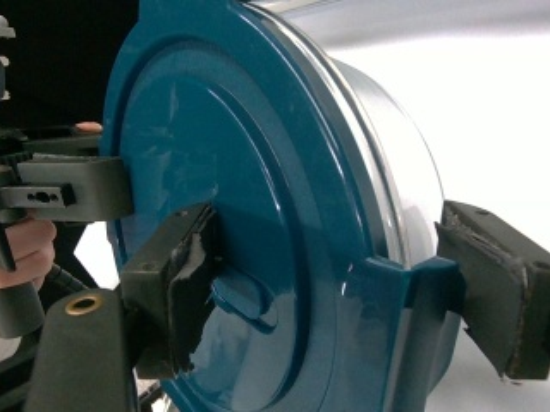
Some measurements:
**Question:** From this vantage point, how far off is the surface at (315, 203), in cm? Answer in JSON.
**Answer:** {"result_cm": 7.2}

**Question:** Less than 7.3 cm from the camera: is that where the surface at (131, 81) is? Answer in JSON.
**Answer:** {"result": false}

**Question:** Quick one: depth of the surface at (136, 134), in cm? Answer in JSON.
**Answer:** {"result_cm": 13.1}

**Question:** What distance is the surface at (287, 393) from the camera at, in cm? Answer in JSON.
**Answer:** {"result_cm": 9.1}

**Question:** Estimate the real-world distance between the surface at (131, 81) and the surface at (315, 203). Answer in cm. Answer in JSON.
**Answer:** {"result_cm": 9.1}

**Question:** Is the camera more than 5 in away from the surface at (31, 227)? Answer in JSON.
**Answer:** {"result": true}

